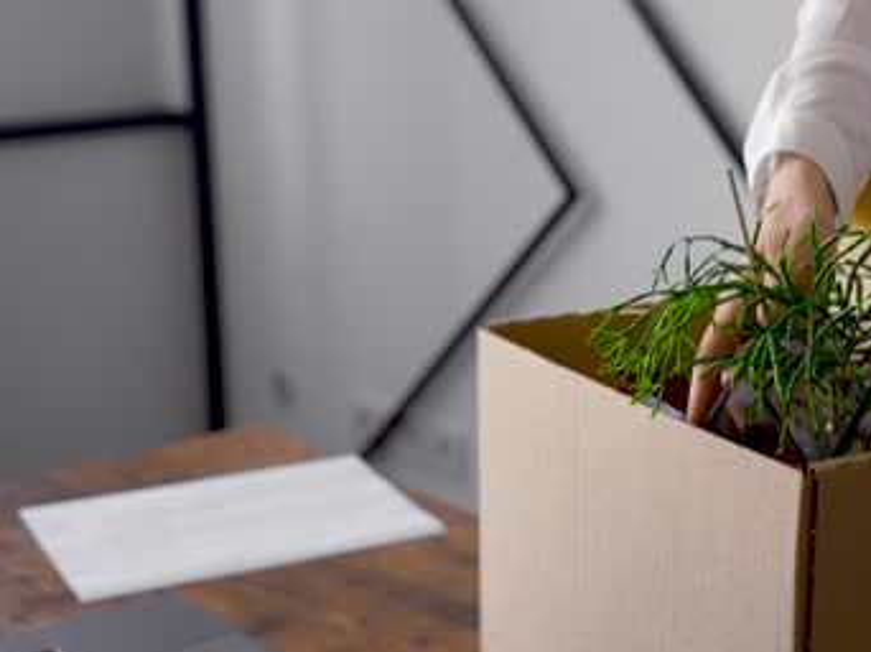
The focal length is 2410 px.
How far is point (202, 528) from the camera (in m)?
1.878
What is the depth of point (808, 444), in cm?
125.5
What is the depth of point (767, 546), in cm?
118.5
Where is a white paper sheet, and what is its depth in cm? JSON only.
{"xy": [220, 528], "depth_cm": 187.7}
